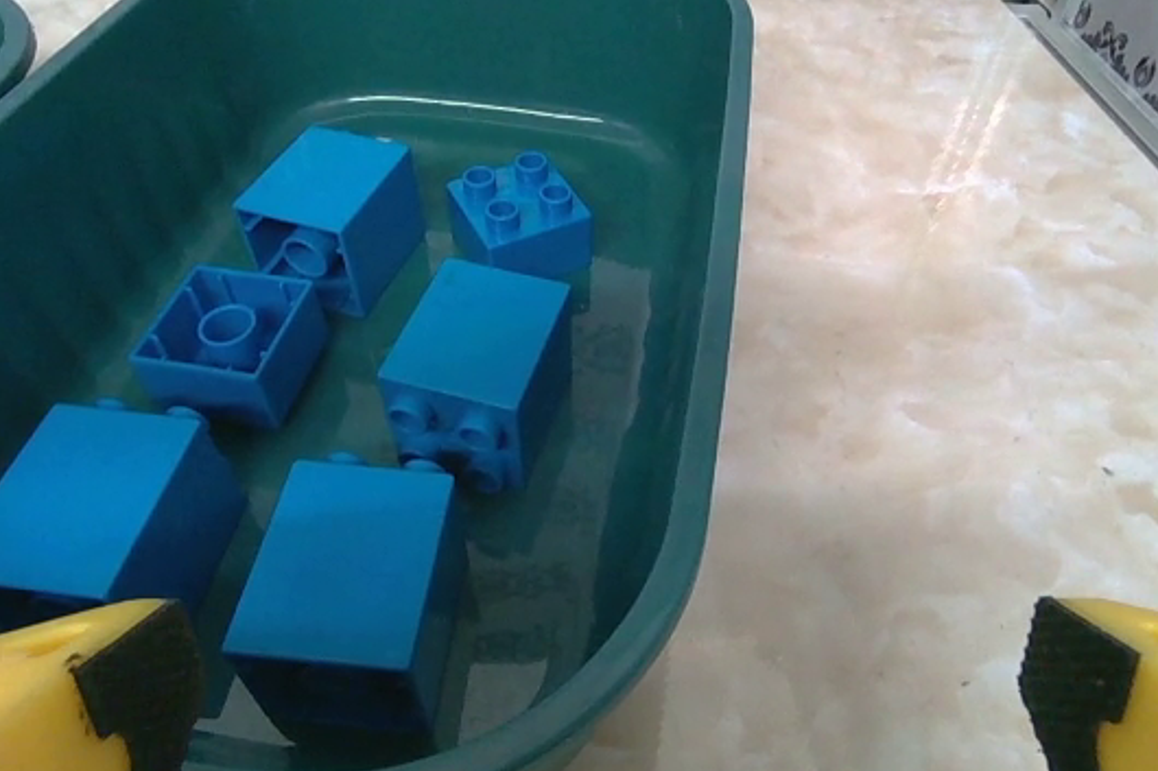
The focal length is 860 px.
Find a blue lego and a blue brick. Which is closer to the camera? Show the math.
Blue lego: at (333, 212), depth ~ 21.7 cm
Blue brick: at (119, 505), depth ~ 15.9 cm
Depths: 15.9 < 21.7
Answer: blue brick
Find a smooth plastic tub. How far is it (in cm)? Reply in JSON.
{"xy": [477, 42], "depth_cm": 28.4}
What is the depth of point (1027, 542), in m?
0.197
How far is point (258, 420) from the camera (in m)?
0.201
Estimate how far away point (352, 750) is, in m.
0.159
